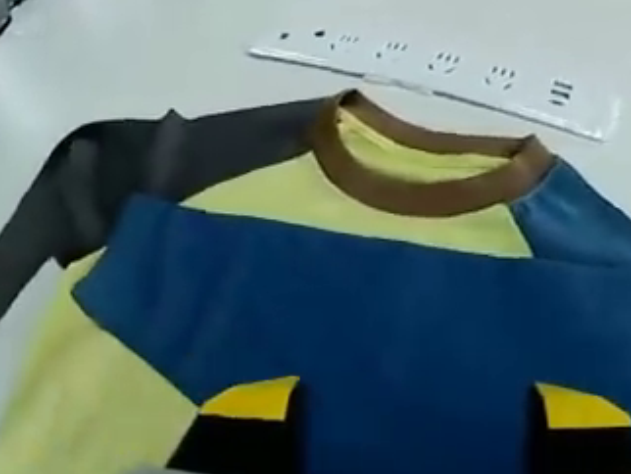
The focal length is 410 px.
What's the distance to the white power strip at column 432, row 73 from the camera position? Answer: 0.260 m
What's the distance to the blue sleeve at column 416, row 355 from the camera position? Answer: 0.166 m
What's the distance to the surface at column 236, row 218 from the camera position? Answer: 0.233 m
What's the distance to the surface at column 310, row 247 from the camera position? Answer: 0.209 m
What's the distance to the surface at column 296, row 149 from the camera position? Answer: 0.249 m
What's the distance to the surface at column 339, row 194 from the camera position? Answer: 0.222 m
